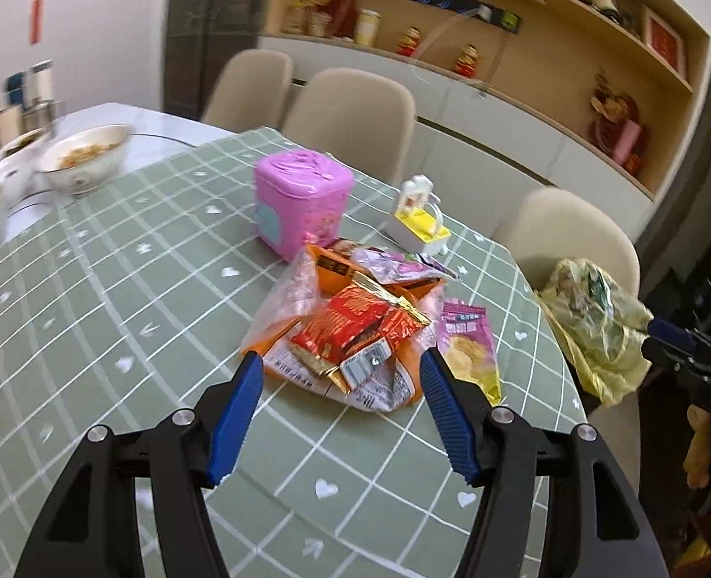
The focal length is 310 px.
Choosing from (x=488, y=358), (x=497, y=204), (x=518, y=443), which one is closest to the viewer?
(x=518, y=443)

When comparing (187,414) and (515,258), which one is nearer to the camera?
(187,414)

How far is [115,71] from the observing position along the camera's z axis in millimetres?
1006

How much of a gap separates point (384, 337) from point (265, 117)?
1.11 m

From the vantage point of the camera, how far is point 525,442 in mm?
64

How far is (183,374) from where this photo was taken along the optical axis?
204 millimetres

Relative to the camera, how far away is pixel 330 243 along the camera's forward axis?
12.97 inches

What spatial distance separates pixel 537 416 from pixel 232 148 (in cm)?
57.6

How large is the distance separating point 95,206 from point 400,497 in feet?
1.55

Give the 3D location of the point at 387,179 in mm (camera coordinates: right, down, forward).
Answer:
(96, -324, 876)

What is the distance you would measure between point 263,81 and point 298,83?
154 mm

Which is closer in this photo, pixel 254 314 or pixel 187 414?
pixel 187 414

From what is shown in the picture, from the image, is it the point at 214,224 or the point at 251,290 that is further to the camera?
the point at 214,224

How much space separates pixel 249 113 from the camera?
1.02 meters

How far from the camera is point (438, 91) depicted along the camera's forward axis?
0.85 m

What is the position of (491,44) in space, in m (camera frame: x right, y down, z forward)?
(0.551, -0.949, 0.845)

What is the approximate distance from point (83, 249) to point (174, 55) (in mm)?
1737

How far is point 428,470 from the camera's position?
0.20 meters

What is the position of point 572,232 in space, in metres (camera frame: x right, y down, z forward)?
(0.376, -0.094, 0.435)

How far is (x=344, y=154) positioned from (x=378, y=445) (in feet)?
2.86

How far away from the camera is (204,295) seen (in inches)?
10.17

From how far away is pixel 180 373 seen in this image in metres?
0.20

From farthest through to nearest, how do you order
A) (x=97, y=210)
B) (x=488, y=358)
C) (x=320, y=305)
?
1. (x=97, y=210)
2. (x=488, y=358)
3. (x=320, y=305)
